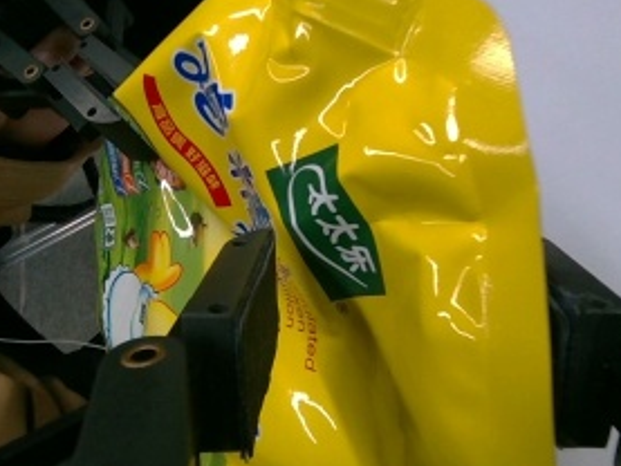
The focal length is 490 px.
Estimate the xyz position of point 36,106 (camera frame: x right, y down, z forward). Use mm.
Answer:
(-101, -47, 186)

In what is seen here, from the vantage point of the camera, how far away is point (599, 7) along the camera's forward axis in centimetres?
36.6

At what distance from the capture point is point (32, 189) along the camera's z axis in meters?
0.313

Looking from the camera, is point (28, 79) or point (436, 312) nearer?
point (436, 312)

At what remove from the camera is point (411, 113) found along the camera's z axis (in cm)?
7.4

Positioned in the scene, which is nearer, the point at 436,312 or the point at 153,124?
the point at 436,312

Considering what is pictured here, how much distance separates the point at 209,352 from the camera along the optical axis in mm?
70

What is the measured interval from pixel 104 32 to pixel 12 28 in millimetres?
48

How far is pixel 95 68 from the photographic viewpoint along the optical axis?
17.2 centimetres

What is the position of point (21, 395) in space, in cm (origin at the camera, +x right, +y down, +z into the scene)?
(-21.2, 12.0, 37.0)

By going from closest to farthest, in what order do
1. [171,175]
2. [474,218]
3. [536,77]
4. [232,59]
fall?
[474,218], [232,59], [171,175], [536,77]

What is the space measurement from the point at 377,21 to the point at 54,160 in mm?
281

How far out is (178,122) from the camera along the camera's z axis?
13.3 centimetres

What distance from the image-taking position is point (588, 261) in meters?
0.269

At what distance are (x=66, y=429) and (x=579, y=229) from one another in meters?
0.289

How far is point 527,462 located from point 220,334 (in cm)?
4.7

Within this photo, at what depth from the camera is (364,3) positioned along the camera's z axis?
0.080 m

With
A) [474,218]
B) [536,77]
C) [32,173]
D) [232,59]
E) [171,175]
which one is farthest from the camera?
[536,77]

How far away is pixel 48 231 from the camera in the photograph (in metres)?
1.488

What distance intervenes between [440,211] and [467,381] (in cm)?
2.5

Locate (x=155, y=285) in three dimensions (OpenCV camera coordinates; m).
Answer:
(-0.053, 0.018, 0.171)

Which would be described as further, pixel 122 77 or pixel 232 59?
pixel 122 77

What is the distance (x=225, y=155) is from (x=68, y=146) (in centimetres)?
21.5
